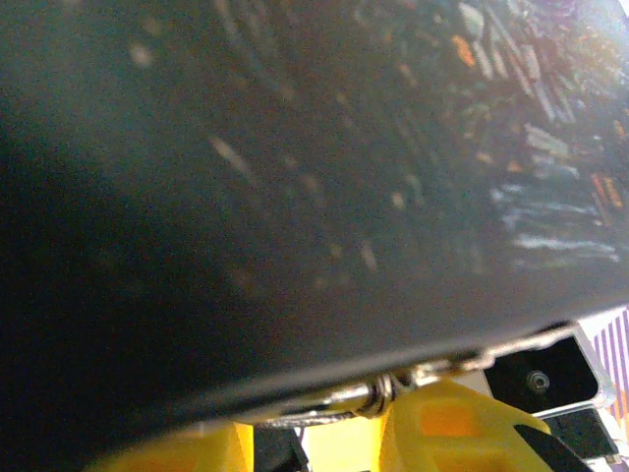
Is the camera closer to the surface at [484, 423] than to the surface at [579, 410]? Yep.
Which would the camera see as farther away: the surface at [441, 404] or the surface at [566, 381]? The surface at [566, 381].
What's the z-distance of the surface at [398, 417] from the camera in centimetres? 6.6cm.
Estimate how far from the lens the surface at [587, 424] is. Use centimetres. 15.4cm.
